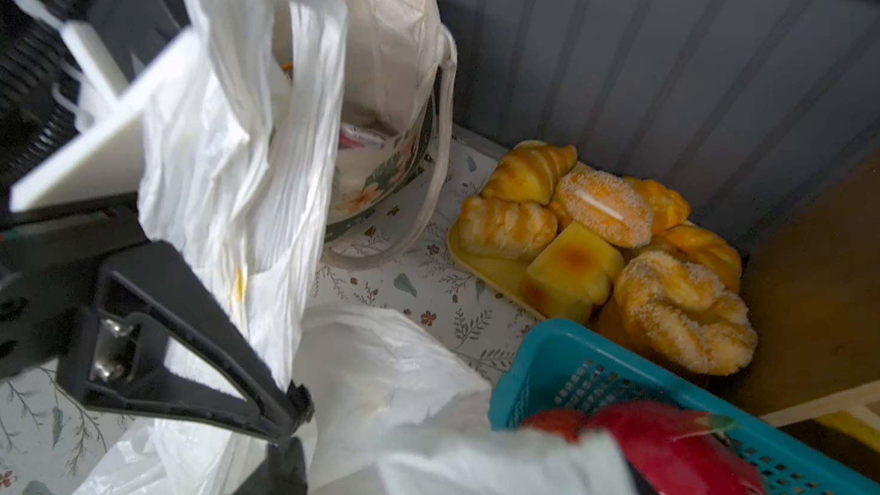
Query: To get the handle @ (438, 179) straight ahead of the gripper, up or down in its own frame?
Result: down
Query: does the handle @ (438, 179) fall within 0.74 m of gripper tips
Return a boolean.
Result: true
